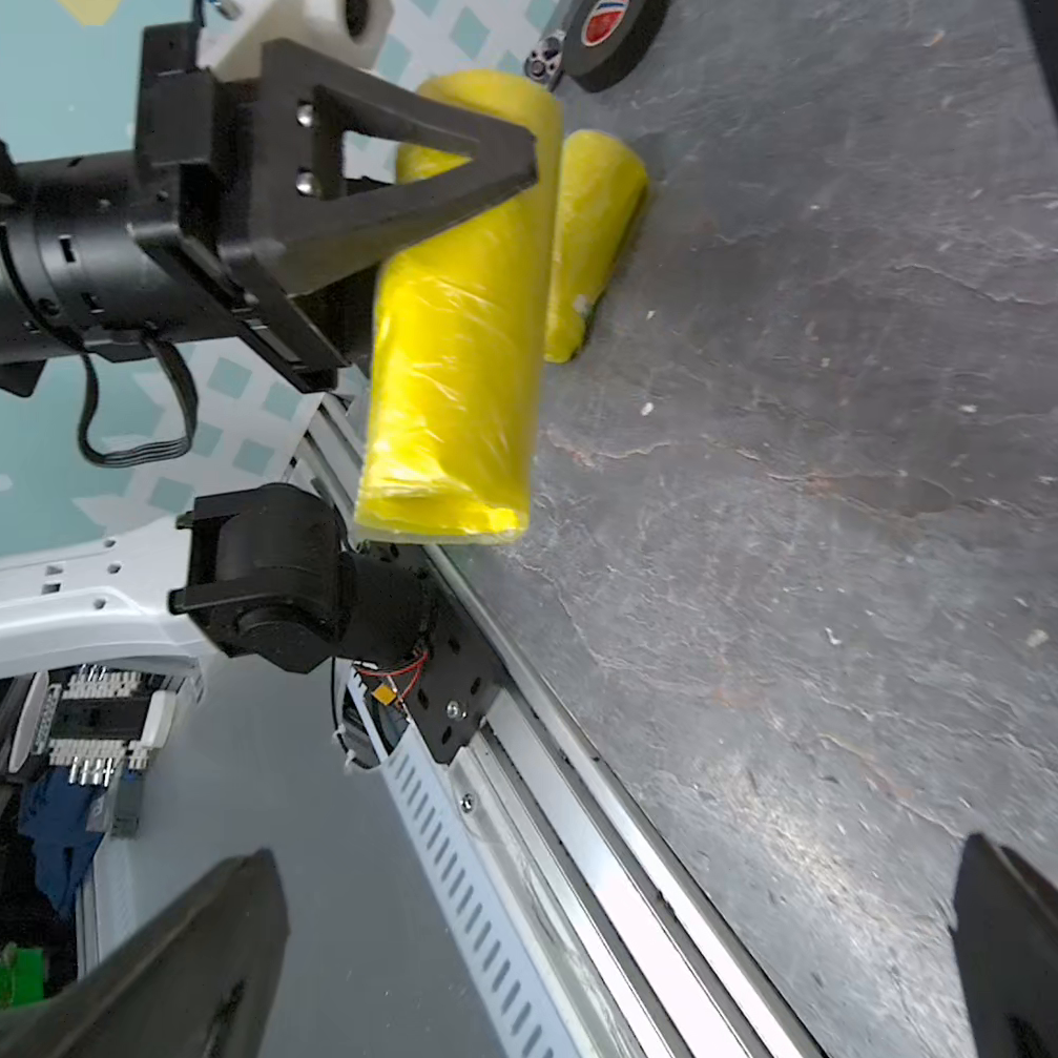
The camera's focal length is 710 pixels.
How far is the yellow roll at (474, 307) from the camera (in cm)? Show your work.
Physical size ≈ 5.0 cm
Endpoints: (376, 299), (544, 314)
Apparent size = √((544 - 376)² + (314 - 299)²) = 169 px
Distance = focal length × physical size / apparent size = 710 × 5.0 / 169 = 21.0 cm
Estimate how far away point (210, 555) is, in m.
0.39
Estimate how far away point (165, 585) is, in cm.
37.2
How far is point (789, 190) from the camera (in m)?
0.38
